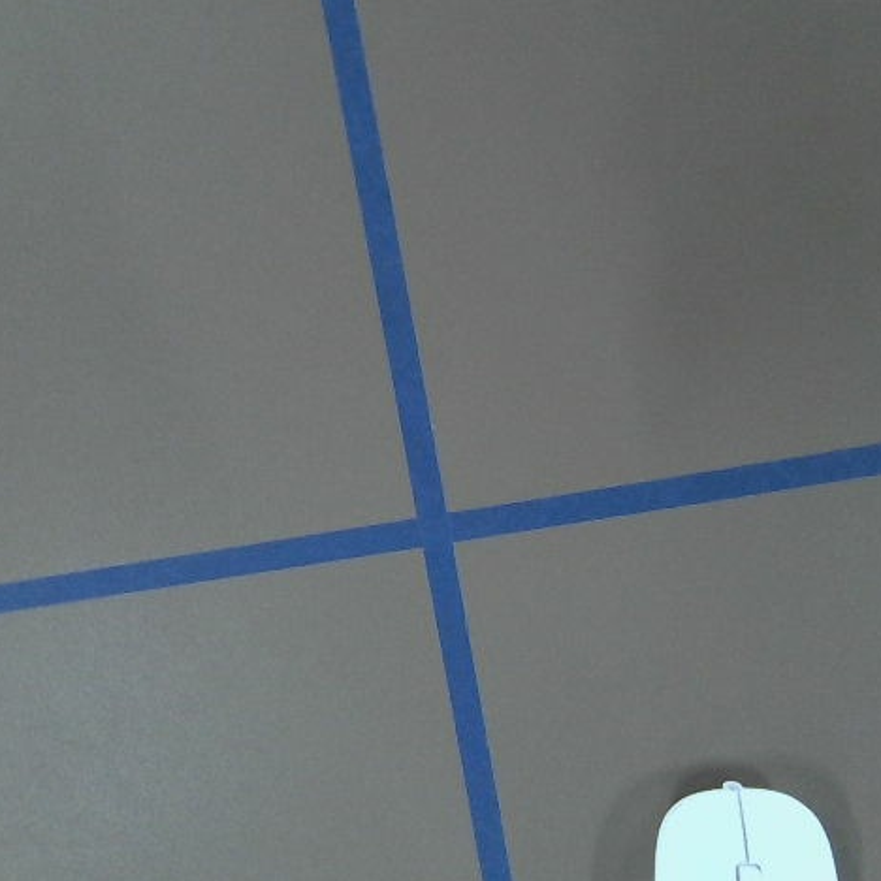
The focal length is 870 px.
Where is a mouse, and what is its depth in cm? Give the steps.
Pixel: (731, 836)
Edges: (659, 834), (825, 834)
Apparent span = 825 - 659 = 166 px
Physical span ~ 5.3 cm
Distance from the camera = focal length * physical span / apparent span = 870 * 5.3 / 166 = 27.8 cm
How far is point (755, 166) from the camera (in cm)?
27.4
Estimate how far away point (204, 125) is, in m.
0.280
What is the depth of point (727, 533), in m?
0.290
